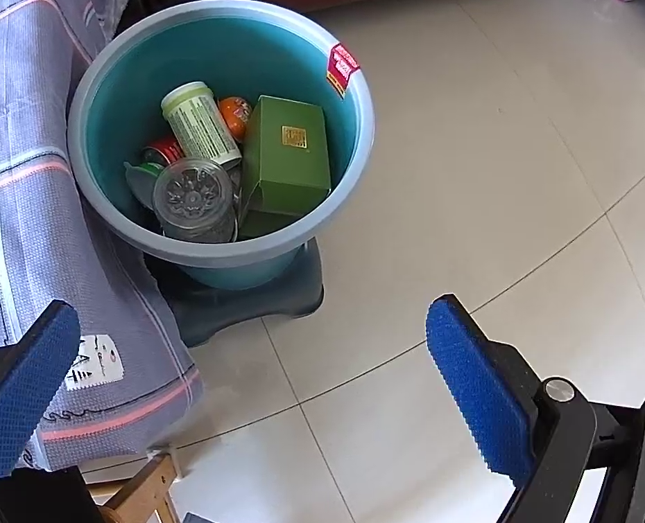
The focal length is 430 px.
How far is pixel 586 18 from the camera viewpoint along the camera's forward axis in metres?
1.062

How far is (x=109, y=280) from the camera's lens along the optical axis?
25.8 cm

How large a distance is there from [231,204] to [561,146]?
2.907ft

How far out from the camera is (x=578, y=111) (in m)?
0.928

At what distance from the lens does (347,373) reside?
692mm

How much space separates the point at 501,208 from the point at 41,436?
83.9 cm

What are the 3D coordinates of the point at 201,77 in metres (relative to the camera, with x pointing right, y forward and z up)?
(-0.119, 0.385, 0.182)

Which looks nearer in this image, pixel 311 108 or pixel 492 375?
pixel 492 375

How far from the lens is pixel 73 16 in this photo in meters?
0.291

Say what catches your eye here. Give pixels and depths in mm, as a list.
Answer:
- dark stand (259,299): 615 mm
- tiled floor (501,188): 825 mm

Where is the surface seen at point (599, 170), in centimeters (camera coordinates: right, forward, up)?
(70.4, 89.0, 18.6)

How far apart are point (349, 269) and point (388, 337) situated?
0.137 meters

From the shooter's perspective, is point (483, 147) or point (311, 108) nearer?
point (311, 108)

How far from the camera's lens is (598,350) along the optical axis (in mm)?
768

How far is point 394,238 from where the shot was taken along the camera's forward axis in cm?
76.2

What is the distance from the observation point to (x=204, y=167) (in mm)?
323

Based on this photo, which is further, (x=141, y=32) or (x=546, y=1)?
(x=546, y=1)

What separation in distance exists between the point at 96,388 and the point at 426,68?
2.999ft
